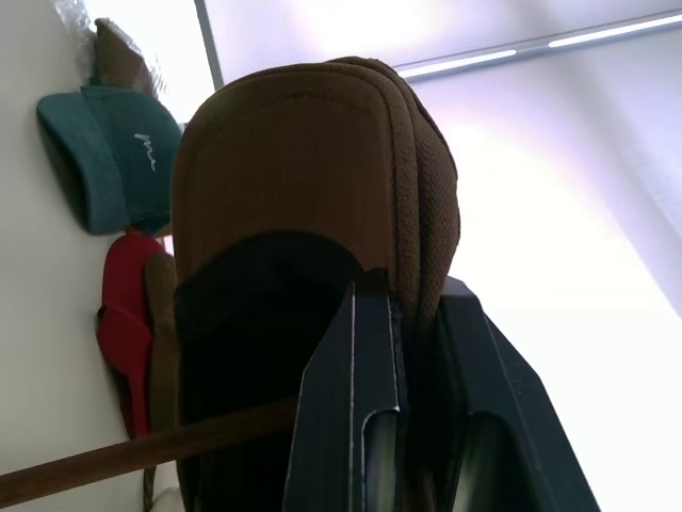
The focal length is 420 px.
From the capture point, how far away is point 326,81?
4.68 inches

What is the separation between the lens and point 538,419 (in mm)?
59

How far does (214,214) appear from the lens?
15.6 cm

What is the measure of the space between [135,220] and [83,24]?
328mm

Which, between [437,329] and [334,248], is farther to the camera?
[334,248]

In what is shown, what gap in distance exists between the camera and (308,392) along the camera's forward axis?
0.204ft

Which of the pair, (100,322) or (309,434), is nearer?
(309,434)

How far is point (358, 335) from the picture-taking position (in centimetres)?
6.8

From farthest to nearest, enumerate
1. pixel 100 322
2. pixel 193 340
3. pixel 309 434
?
pixel 100 322, pixel 193 340, pixel 309 434

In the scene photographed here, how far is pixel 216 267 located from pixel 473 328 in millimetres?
113

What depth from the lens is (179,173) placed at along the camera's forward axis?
157mm

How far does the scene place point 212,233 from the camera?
0.158 meters

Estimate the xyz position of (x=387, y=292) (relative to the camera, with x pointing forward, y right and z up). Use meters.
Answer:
(0.077, 0.009, -0.007)

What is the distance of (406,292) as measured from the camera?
76 millimetres

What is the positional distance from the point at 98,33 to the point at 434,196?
2.274ft

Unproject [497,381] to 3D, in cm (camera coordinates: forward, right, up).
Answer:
(6.3, 2.4, -1.9)

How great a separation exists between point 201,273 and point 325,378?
112 mm

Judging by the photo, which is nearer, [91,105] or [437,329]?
[437,329]

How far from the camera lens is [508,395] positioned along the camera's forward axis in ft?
0.203

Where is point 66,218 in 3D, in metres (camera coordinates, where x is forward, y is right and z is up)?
(0.440, -0.285, 0.039)

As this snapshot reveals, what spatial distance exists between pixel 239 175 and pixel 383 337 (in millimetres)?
98

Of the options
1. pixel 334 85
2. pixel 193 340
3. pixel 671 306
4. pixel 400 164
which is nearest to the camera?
pixel 400 164

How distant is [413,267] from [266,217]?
0.265ft
